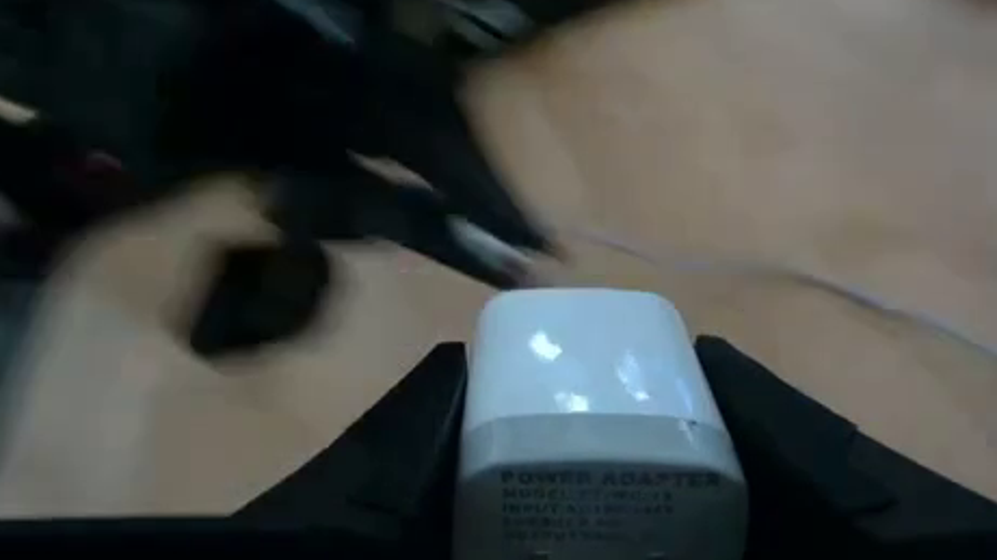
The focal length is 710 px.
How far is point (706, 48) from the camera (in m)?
0.51
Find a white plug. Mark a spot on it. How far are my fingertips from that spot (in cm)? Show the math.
Where the fingertips would meet: at (577, 373), depth ≈ 10.9 cm
White plug: at (600, 504), depth ≈ 7.0 cm
Forward = object depth − fingertip depth = 7.0 − 10.9 = -3.9 cm
Right of the fingertips ≈ -0.2 cm
Down from the fingertips ≈ 0.7 cm
Total distance = √(forward² + right² + down²) = √((-3.9)² + (-0.2)² + 0.7²) = 4.0 cm
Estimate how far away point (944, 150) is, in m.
0.37
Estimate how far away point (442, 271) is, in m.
0.43
